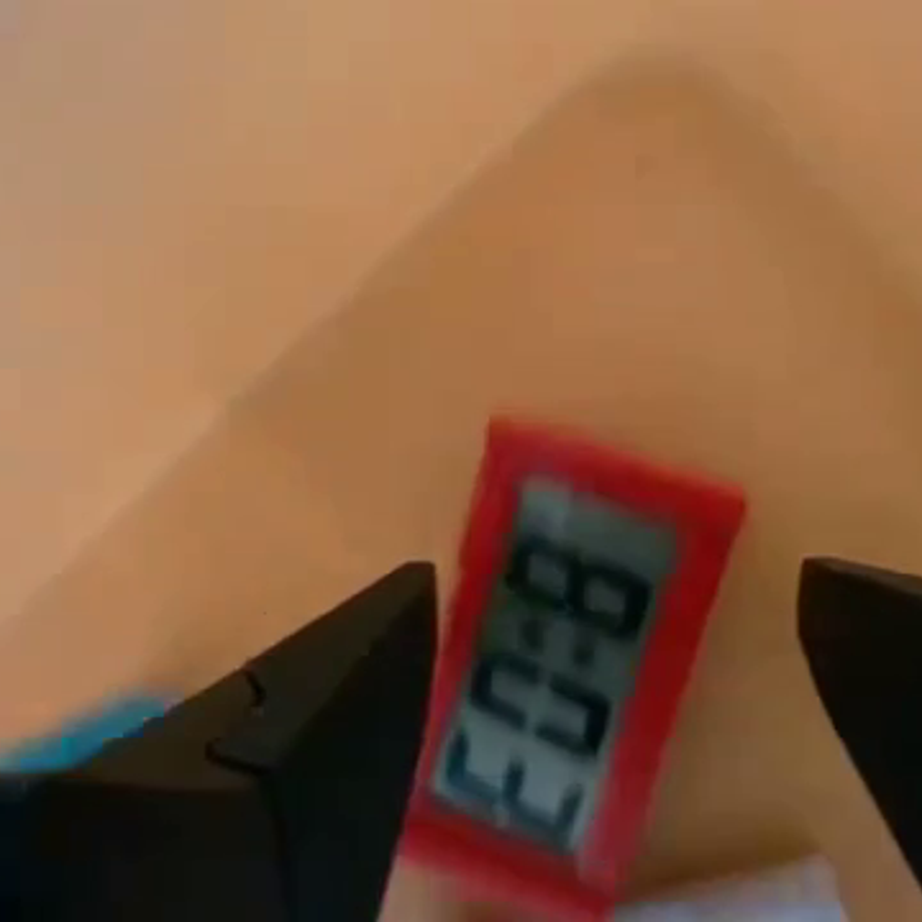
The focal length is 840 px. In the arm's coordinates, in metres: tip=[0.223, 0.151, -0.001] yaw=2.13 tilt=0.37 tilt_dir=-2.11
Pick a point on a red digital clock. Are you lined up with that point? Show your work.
Red digital clock: pixel (567, 672)
Where the gripper would land: (631, 593)
Gap right in the image ≈ -0.009 m
Gap up in the image ≈ -0.011 m
Image right, in the arm's axes = (cos(yaw), sin(yaw)) = (cos(2.13), sin(2.13)) = (-0.531, 0.848)
Image up, in the arm's axes = (-sin(yaw), cos(yaw)) = (-0.848, -0.531)
Move = gap right × image right + gap up × image up = -0.009 × (-0.531, 0.848) + (-0.011) × (-0.848, -0.531) = (0.014, -0.002) m
New position = tip + move = (0.223, 0.151) + (0.014, -0.002) = (0.237, 0.149) m
Length of the move = √(0.014² + (-0.002)²) = 0.014 m
Lined up (within 0.02 m)? 0.014 < 0.02, so yes
